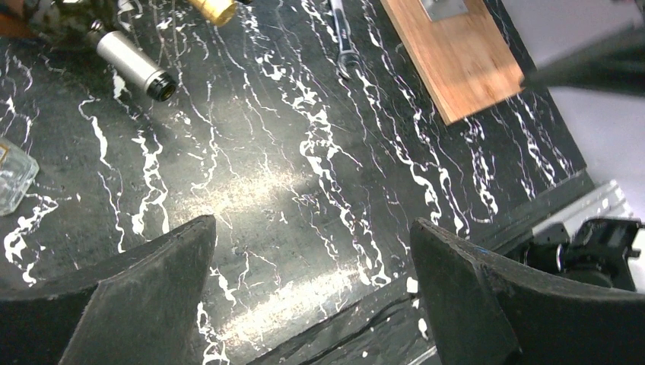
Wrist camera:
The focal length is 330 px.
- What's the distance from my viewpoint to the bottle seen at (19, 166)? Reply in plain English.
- About 322 mm.
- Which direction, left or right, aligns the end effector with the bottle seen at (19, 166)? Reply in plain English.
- Left, I think.
